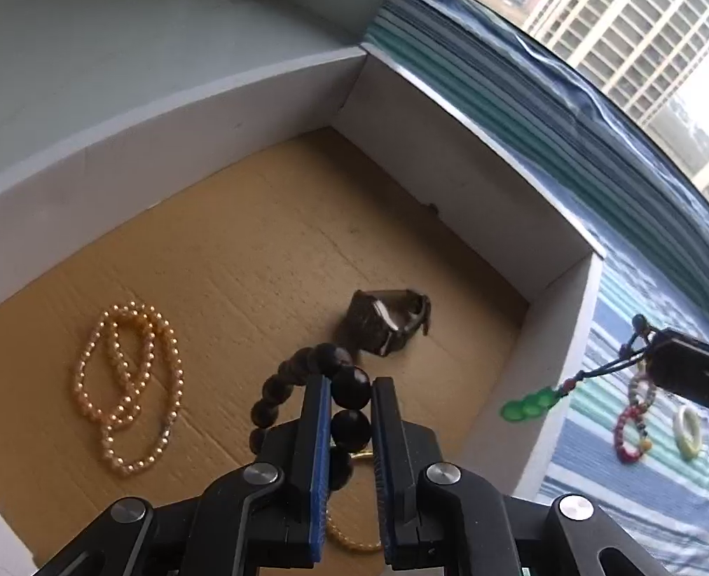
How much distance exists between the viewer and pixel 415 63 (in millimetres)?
585

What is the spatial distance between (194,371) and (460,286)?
0.811 ft

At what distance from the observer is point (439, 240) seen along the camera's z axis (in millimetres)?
413

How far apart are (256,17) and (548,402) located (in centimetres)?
61.9

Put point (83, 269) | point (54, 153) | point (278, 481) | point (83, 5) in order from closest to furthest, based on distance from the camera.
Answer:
point (278, 481), point (54, 153), point (83, 269), point (83, 5)

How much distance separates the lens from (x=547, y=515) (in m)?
0.07

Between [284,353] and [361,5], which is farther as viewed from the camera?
[361,5]

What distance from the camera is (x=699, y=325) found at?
0.64 meters

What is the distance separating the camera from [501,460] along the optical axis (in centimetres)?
23.2

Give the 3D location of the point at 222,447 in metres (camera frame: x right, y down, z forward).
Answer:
(-0.078, 0.095, 0.236)

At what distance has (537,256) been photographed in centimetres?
39.2

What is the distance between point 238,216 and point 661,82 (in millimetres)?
812

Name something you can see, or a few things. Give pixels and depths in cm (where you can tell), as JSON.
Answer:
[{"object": "box", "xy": [491, 167], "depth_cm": 37.1}, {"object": "green pendant", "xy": [529, 403]}]

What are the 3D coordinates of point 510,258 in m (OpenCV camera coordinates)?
(0.155, -0.029, 0.410)

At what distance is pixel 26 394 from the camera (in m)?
0.20

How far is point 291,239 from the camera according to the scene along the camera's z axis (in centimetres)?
34.0

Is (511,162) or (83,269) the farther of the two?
(511,162)

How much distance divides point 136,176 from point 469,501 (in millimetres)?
272
